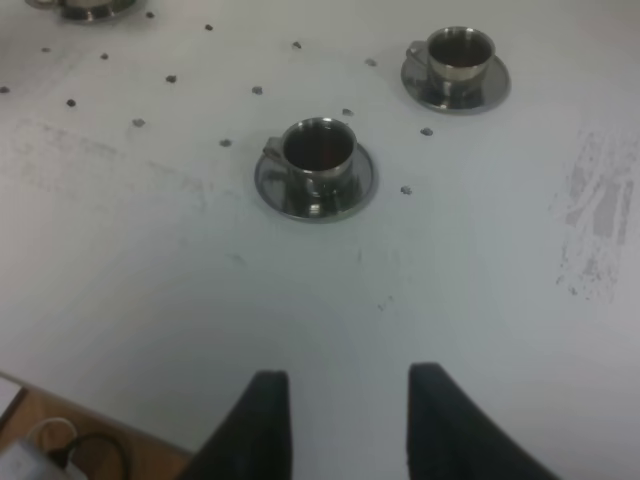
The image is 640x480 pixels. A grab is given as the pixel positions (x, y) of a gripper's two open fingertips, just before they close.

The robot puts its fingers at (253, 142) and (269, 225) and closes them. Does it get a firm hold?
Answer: No

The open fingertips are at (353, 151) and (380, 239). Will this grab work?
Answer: No

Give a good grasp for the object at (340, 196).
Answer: [[252, 157], [365, 152]]

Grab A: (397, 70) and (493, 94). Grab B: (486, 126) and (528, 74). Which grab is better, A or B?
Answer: A

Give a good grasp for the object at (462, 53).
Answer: [[398, 70], [500, 71]]

